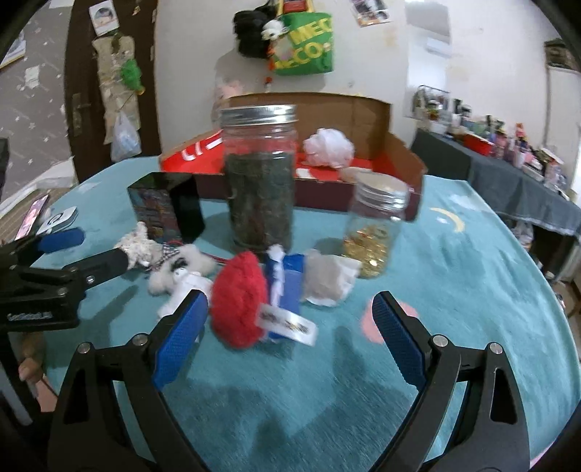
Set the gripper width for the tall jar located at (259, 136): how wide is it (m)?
~0.051 m

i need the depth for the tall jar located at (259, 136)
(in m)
~0.138 m

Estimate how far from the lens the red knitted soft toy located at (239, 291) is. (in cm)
~12.3 cm

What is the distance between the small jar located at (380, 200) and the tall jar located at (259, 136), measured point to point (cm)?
~9.2 cm

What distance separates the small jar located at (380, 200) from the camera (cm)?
~14.4 cm

